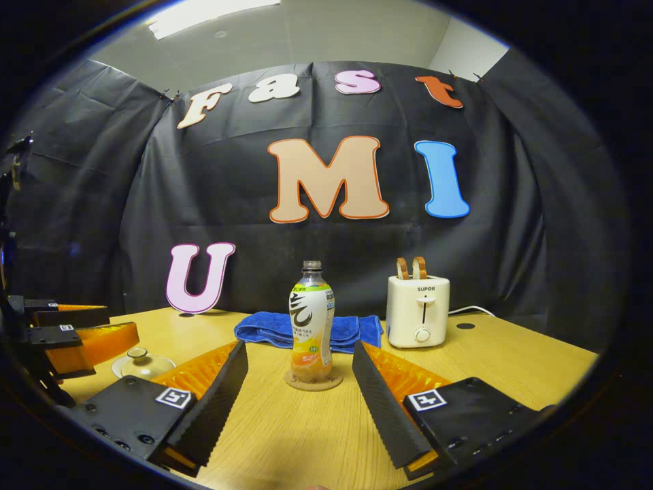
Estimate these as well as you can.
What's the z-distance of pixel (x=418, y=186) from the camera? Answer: roughly 0.634 m
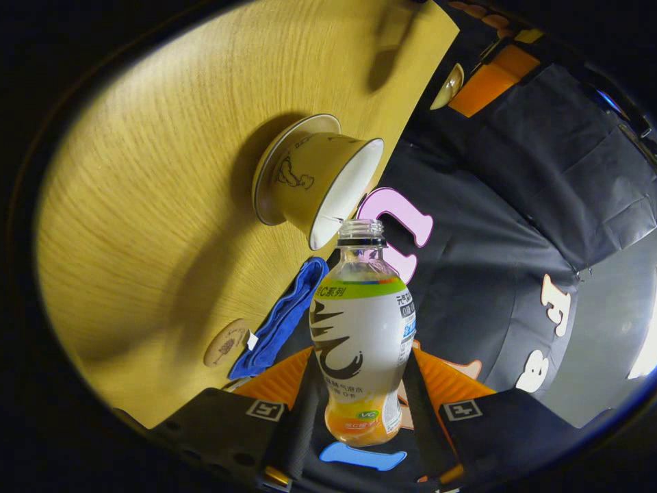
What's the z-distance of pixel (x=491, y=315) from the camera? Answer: roughly 0.599 m
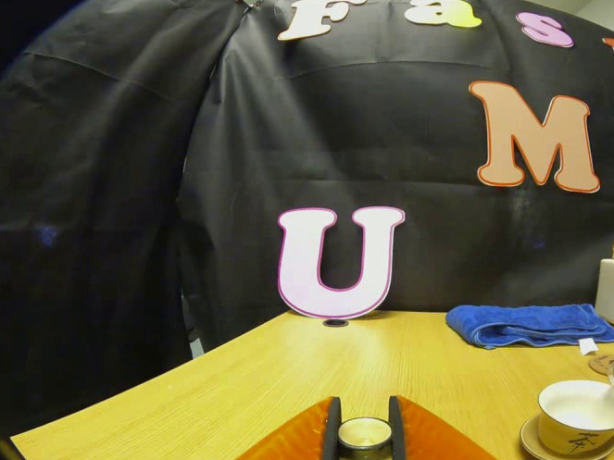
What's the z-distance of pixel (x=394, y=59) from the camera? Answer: roughly 0.683 m
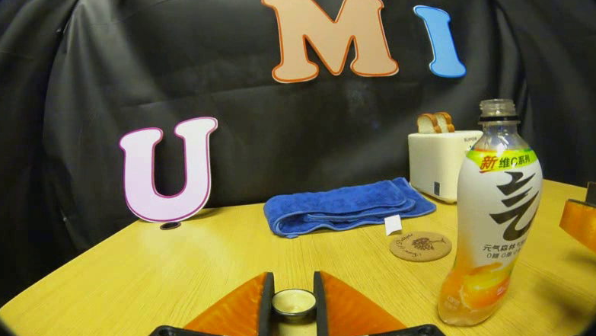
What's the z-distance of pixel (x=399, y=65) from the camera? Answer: roughly 0.598 m
